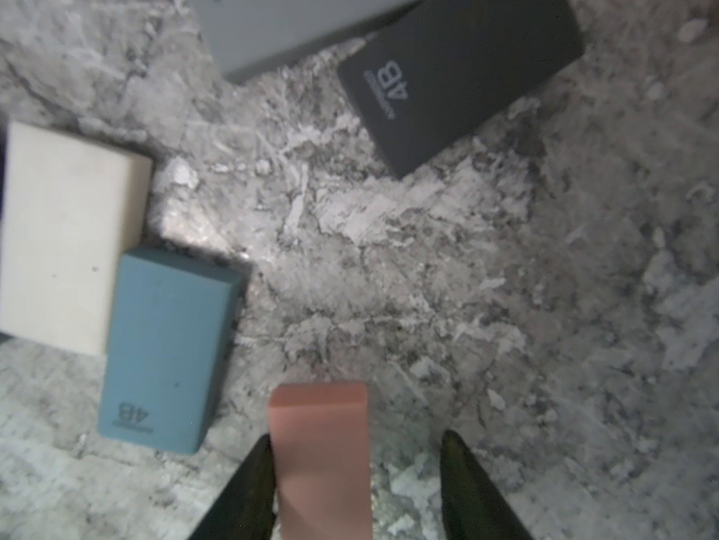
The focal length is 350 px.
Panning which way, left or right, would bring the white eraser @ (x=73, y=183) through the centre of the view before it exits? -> Left.
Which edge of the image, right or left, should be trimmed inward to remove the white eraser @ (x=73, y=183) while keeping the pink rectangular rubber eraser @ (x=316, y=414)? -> Left.
